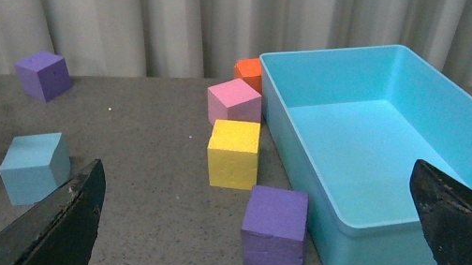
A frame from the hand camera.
Please work out how wide the yellow cube near (232,151) is. Report lengths in mm. No need to be exact. Tell me briefly.
Answer: About 59 mm, judging by the image.
The yellow cube near (232,151): how long, in mm? No need to be exact. Tell me briefly.
Answer: I'd say 85 mm.
Which of these is closer to the viewer: the block near (273,224) or the yellow cube near (232,151)? Tell me briefly.
Answer: The block, it seems.
